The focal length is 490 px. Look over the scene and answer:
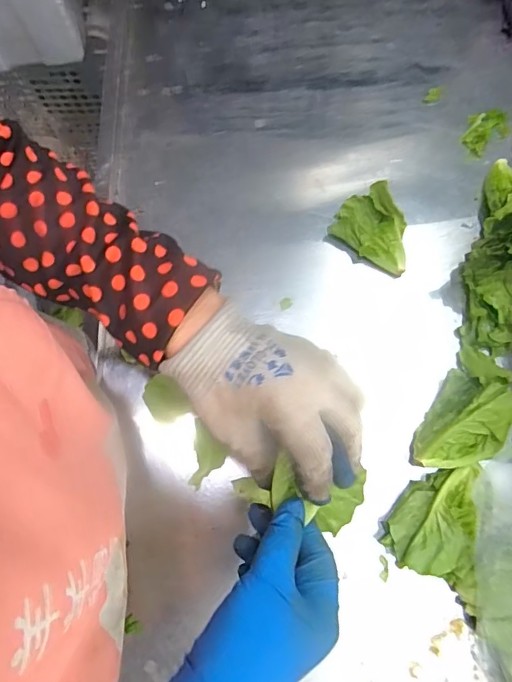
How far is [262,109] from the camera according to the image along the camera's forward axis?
573 mm

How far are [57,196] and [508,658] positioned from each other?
0.50 m

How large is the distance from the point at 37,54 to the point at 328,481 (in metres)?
0.84

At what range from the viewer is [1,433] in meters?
0.19

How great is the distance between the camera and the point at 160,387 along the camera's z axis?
1.588ft

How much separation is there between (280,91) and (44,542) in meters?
0.55

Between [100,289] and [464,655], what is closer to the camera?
[100,289]

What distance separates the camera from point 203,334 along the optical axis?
28.8 cm

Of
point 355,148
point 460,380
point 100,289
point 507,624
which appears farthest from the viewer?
point 355,148

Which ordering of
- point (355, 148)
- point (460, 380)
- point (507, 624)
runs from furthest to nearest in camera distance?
1. point (355, 148)
2. point (460, 380)
3. point (507, 624)

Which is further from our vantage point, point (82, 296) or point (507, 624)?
point (507, 624)

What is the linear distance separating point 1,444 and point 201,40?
1.910 feet

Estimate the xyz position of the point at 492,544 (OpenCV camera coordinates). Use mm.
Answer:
(195, 168, 402)

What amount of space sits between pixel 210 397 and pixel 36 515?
0.12 metres

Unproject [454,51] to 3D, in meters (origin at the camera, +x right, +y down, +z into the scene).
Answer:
(0.240, -0.350, 0.587)

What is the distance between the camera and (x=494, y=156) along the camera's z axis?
0.56m

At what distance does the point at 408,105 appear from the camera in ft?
1.88

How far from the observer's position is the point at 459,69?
581mm

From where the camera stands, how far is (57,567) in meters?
0.19

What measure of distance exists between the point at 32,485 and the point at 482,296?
1.438 feet

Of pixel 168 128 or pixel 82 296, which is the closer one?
pixel 82 296

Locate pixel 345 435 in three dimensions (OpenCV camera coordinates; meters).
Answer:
(0.054, 0.057, 0.292)

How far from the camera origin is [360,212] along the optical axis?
0.51 m
